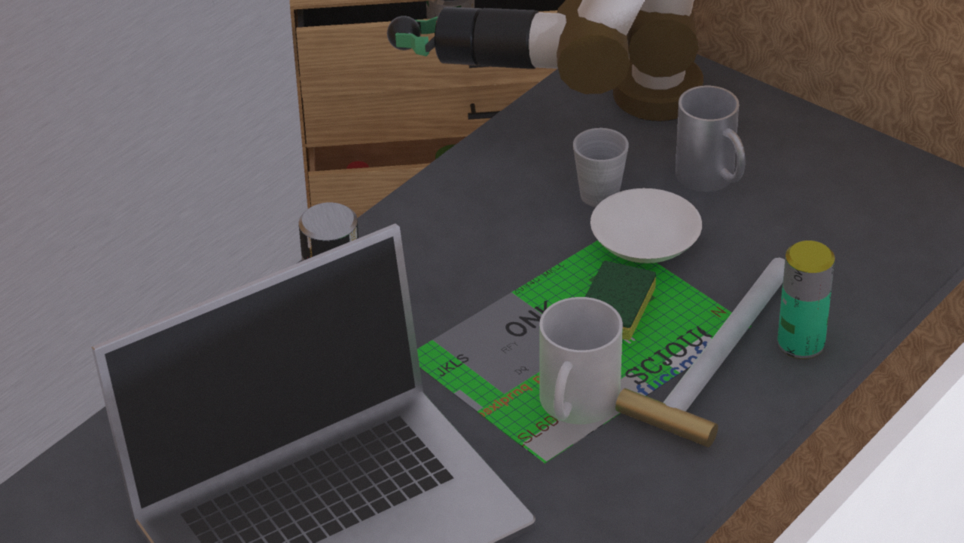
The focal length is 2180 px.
Input: What's the camera depth reading for the cup at (x=599, y=163)? Report lengths in centimeters. Round it.
Output: The cup at (x=599, y=163) sits about 259 centimetres away.
Input: Could you estimate how far the can at (x=805, y=299) is from the camera? Report lengths in centimeters. Round it.
Output: Depth: 237 centimetres.
Input: Of the hammer at (x=703, y=368) and the spot at (x=88, y=237), which sits deeper in the scene?
Output: The spot at (x=88, y=237) is deeper.
